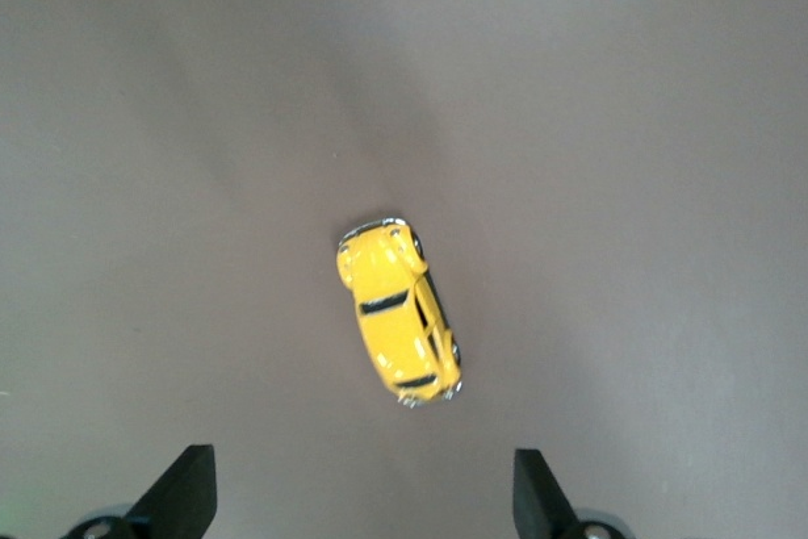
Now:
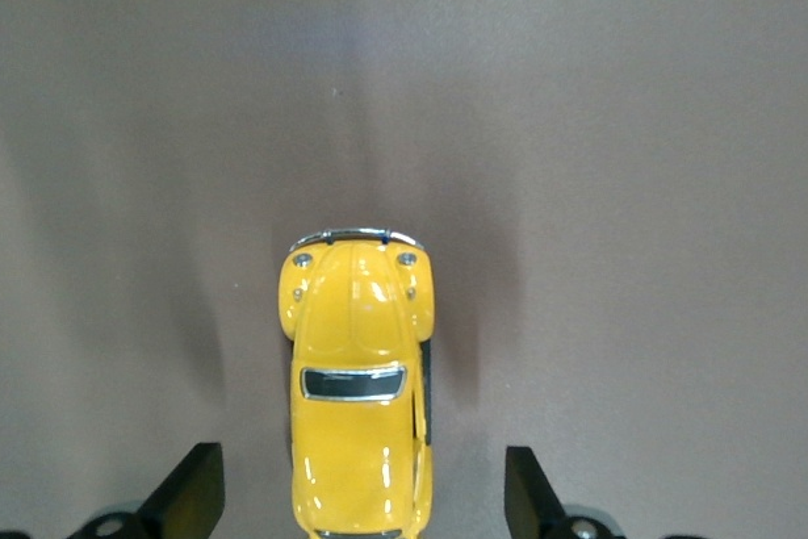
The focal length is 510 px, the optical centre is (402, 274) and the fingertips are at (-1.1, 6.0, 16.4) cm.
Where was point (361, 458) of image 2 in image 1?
[401, 339]
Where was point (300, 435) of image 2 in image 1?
[368, 336]
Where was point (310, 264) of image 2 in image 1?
[349, 250]
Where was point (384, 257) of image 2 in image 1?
[384, 235]
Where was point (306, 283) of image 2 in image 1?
[349, 260]
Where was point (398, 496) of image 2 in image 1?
[428, 356]
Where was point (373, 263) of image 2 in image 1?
[379, 240]
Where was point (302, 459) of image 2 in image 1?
[373, 347]
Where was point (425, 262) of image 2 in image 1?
[405, 230]
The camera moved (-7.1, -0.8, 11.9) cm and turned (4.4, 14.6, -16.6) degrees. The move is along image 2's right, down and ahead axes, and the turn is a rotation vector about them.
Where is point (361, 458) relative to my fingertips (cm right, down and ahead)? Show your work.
In image 1: (401, 339)
Lens distortion: small
With the camera's turn undone = (401, 339) rotated by (-4.4, -14.6, 16.6) degrees = (243, 360)
Parallax in x = 243 − 361 = -118 px
Pixels from centre = 243 − 402 = -159 px
Depth = (focal length × move right − pixels from centre × move ahead) / parallax = (510 × (-7.1) − (-159) × 11.9) / (-118) = (-3621 − (-1892.1)) / (-118) = -1728.9 / (-118) = 14.7 cm
Right of the camera = (x − centre x) × depth / focal length = (361 − 402) × 14.7 / 510 = -1.2 cm
Down from the camera = (y − centre y) × depth / focal length = (458 − 274) × 14.7 / 510 = 5.3 cm
Offset = (right, down, depth) − fingertips = (-1.2, 5.3, 14.7) − (-1.1, 6.0, 16.4) = (-0.1, -0.7, -1.7) cm
Between the fingers? yes
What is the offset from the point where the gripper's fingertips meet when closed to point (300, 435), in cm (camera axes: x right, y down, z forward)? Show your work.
In image 1: (368, 336)
Lens distortion: small
With the camera's turn undone = (368, 336) rotated by (-4.4, -14.6, 16.6) degrees = (209, 348)
Parallax in x = 209 − 300 = -91 px
Pixels from centre = 209 − 402 = -193 px
Depth = (focal length × move right − pixels from centre × move ahead) / parallax = (510 × (-7.1) − (-193) × 11.9) / (-91) = (-3621 − (-2296.7)) / (-91) = -1324.3 / (-91) = 14.6 cm
Right of the camera = (x − centre x) × depth / focal length = (300 − 402) × 14.6 / 510 = -2.9 cm
Down from the camera = (y − centre y) × depth / focal length = (435 − 274) × 14.6 / 510 = 4.6 cm
Offset = (right, down, depth) − fingertips = (-2.9, 4.6, 14.6) − (-1.1, 6.0, 16.4) = (-1.8, -1.4, -1.8) cm
Between the fingers? maybe
